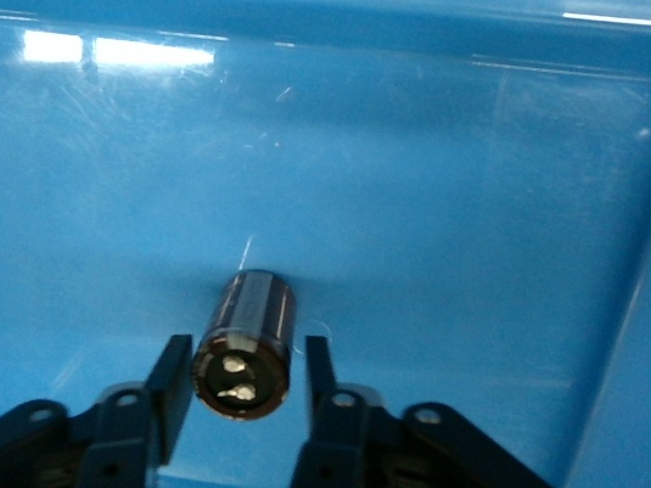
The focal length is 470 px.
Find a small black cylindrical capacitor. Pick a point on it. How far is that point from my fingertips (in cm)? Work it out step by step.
Where the fingertips would meet: at (246, 379), depth ≈ 16.4 cm
Small black cylindrical capacitor: at (245, 343), depth ≈ 13.1 cm
Forward = object depth - fingertip depth = 13.1 - 16.4 = -3.3 cm
Right of the fingertips ≈ 0.2 cm
Down from the fingertips ≈ -2.3 cm
Distance = sqrt(forward^2 + right^2 + down^2) = sqrt((-3.3)^2 + 0.2^2 + (-2.3)^2) = 4.0 cm
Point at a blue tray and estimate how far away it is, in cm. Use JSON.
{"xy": [394, 208], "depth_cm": 16.8}
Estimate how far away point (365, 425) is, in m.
0.108
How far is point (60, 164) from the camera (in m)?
0.173
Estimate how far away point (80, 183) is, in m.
0.175
